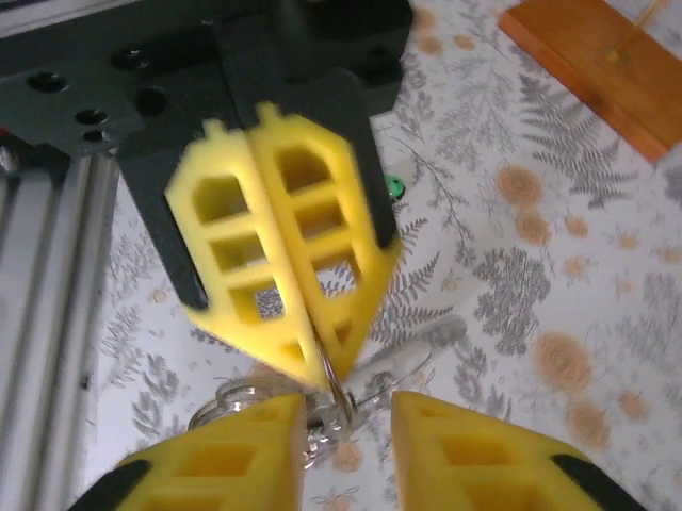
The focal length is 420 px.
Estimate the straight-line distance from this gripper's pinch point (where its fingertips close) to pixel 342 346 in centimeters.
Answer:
1.5

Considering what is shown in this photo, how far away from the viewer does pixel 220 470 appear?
0.07 m

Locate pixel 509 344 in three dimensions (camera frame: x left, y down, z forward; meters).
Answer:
(-0.116, 0.063, 0.290)

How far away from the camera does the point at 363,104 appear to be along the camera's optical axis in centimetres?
9.1

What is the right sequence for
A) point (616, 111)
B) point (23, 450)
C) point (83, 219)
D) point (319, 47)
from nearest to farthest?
point (319, 47)
point (23, 450)
point (83, 219)
point (616, 111)

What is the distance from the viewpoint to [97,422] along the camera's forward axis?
24.2 centimetres

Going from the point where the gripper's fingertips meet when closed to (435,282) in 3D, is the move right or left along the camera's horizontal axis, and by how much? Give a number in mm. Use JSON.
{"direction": "right", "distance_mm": 65}

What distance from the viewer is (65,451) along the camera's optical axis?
0.24 metres

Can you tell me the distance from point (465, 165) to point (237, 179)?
0.984 feet

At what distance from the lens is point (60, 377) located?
0.26 meters

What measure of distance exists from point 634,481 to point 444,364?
13.7 cm

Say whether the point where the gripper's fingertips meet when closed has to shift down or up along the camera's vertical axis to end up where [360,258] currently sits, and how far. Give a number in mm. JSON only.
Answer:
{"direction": "up", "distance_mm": 35}

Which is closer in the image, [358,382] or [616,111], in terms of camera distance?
[358,382]

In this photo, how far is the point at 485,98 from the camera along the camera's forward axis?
39.1cm

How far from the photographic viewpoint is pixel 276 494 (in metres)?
0.06

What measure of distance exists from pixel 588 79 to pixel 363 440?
15.18 inches

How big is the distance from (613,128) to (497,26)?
163 mm

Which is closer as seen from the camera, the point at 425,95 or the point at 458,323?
the point at 458,323

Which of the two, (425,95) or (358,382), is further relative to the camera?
(425,95)

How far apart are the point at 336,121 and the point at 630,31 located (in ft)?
1.64

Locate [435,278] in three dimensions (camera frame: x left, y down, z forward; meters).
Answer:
(-0.067, 0.017, 0.306)

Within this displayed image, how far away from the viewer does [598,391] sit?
28.3cm

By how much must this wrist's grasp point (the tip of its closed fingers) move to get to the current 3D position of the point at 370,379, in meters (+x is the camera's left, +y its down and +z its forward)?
(-0.016, 0.045, 0.177)

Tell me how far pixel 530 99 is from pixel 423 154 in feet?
0.45

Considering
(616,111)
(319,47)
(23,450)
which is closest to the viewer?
(319,47)

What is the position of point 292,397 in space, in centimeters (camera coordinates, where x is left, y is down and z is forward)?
(1.1, 3.0, 8.7)

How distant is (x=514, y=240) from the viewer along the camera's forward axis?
1.075ft
